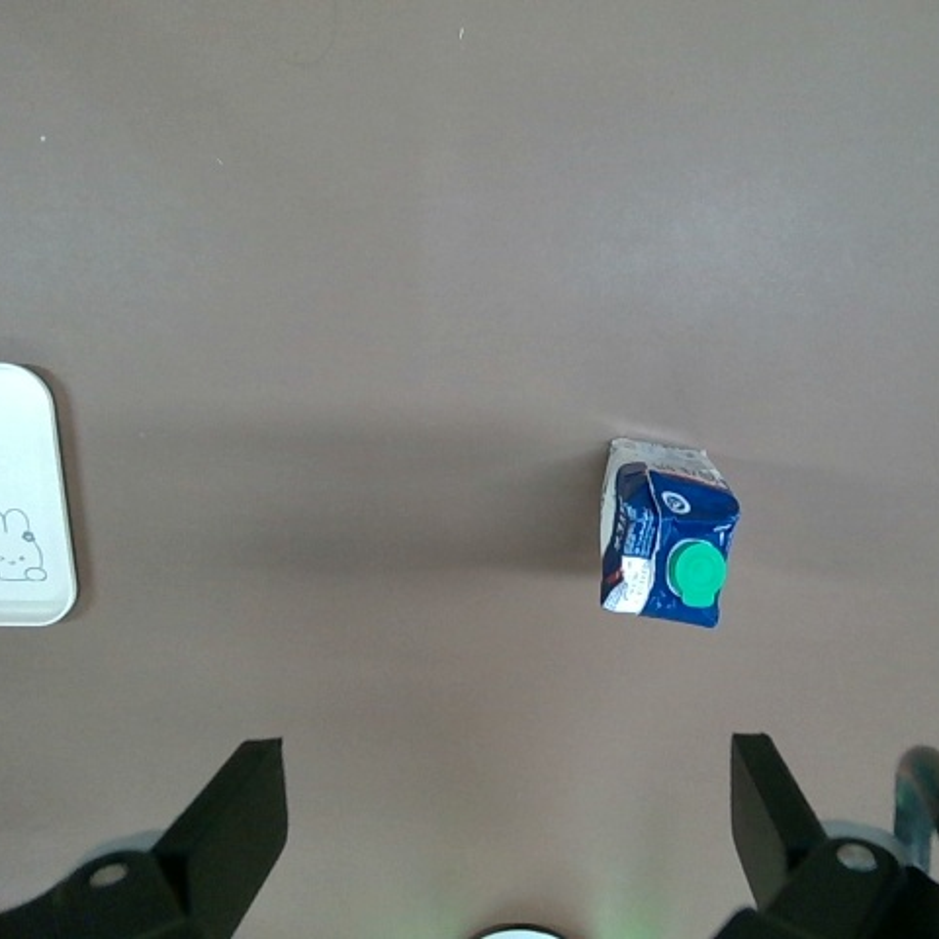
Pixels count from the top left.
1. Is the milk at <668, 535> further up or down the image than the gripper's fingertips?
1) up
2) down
1)
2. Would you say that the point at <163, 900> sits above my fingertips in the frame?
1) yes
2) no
2)
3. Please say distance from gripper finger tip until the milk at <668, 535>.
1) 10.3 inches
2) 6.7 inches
1)
